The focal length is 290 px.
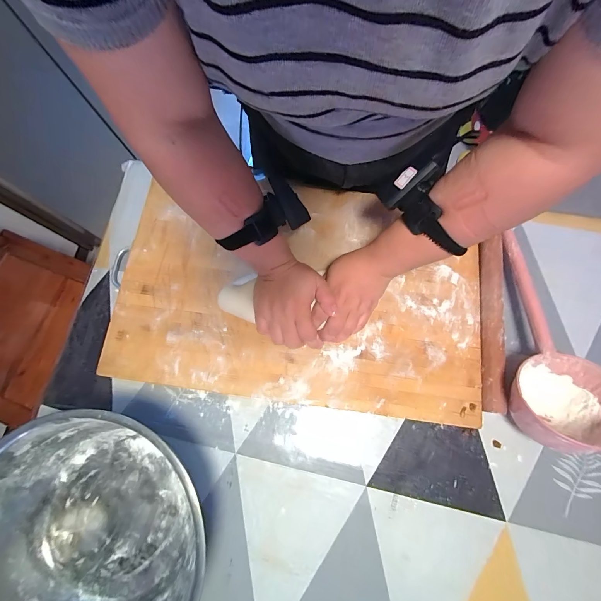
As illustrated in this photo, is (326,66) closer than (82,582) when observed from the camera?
Yes

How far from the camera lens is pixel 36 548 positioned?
399 mm

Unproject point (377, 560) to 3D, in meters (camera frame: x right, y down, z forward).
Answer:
(0.101, 0.342, 0.387)

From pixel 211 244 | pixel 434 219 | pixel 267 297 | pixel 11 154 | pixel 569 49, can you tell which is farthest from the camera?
pixel 11 154

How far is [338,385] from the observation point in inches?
16.57

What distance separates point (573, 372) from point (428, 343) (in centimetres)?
18.7

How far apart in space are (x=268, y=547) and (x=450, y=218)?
471mm

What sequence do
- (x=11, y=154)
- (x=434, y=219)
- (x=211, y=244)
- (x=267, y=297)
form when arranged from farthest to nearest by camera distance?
(x=11, y=154) → (x=211, y=244) → (x=267, y=297) → (x=434, y=219)

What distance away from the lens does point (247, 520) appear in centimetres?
40.5

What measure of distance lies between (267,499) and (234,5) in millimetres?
505

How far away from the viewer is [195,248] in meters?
0.486

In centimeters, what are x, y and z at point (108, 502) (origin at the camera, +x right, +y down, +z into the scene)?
(-27.1, 28.6, 41.6)

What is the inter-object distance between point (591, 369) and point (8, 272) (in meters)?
1.367

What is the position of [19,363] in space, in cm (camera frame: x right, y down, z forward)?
(-76.0, 17.0, 79.8)

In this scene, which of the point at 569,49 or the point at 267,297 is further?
the point at 267,297

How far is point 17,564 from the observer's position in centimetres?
38.4

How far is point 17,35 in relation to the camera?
78.1 cm

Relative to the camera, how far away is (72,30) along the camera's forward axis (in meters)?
0.177

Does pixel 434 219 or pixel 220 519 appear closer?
pixel 434 219

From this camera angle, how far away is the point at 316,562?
0.393m

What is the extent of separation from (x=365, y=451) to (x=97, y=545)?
388mm

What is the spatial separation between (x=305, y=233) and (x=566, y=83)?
0.336 metres

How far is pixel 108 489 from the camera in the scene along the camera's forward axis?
0.419m
